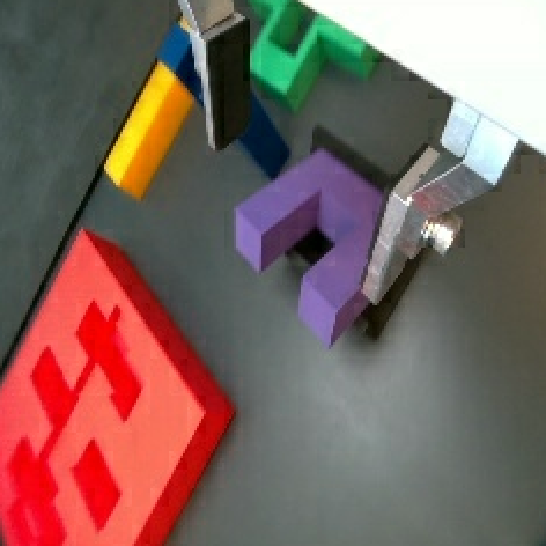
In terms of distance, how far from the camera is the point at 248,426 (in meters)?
0.337

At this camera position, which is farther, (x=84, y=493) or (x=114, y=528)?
(x=84, y=493)

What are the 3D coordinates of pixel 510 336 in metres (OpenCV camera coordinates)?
(0.174, 0.035, 0.263)

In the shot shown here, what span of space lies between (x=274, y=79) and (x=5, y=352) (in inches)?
18.17

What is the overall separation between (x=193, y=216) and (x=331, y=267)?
21.6 centimetres

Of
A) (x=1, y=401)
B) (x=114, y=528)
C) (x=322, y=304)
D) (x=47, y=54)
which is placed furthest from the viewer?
(x=47, y=54)

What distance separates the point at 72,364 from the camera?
14.72 inches

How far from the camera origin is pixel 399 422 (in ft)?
0.933

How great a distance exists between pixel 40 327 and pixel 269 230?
305mm

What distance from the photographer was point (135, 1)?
0.456m

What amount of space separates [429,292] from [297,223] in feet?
0.377

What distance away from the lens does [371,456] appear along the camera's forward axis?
28.9cm

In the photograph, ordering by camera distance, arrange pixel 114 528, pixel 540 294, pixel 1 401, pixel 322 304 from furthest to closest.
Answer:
1. pixel 1 401
2. pixel 114 528
3. pixel 540 294
4. pixel 322 304

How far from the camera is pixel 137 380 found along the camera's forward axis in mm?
393

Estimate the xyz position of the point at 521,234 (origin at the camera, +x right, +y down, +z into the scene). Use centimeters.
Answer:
(18.8, -2.2, 27.1)

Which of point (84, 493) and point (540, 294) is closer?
point (540, 294)

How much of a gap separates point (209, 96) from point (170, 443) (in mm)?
234

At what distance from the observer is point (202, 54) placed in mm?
141

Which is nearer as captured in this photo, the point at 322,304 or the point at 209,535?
the point at 322,304

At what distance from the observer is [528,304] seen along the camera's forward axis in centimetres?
26.2

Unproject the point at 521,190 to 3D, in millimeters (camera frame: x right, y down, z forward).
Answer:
(192, -48, 276)

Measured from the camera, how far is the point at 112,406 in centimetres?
34.2
